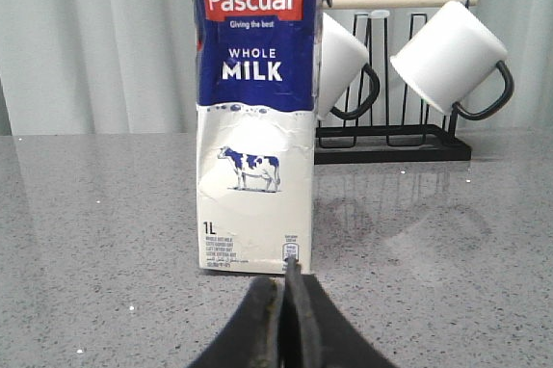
What's the cup at (452, 54)'s width? Round it. Say it as you would aloud. -> Twelve centimetres.
What depth does the camera see the cup at (452, 54) at? Round it. Say it as you would aloud. -> Forty-eight centimetres.
